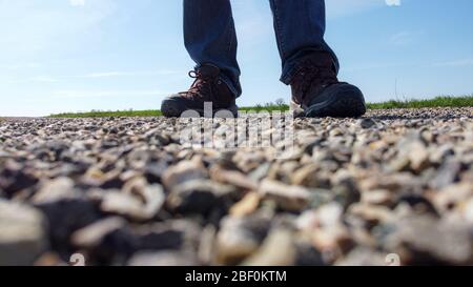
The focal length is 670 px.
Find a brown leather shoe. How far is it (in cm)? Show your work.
Position in the image: (325, 90)
Edges: (296, 69), (360, 116)
Span in pixels = √((360 - 296)² + (116 - 69)²) = 79 px
True span ≈ 21.8 cm
Depth = focal length · true span / span in pixels = 670 · 21.8 / 79 = 184.9 cm
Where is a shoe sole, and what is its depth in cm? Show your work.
Position in the image: (179, 110)
Edges: (161, 109), (238, 113)
Span in pixels = √((238 - 161)² + (113 - 109)²) = 77 px
True span ≈ 22.7 cm
Depth = focal length · true span / span in pixels = 670 · 22.7 / 77 = 197.5 cm
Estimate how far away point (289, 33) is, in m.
1.878
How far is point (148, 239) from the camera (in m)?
0.947
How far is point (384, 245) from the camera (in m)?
0.936
